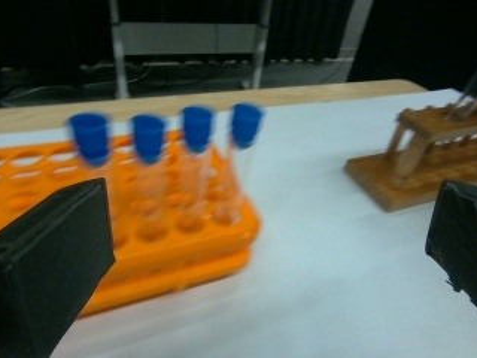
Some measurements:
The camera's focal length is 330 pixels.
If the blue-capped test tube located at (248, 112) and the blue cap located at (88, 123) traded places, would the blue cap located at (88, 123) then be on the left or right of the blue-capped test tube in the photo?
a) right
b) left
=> a
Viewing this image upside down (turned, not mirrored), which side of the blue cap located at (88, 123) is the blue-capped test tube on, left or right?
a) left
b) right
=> a
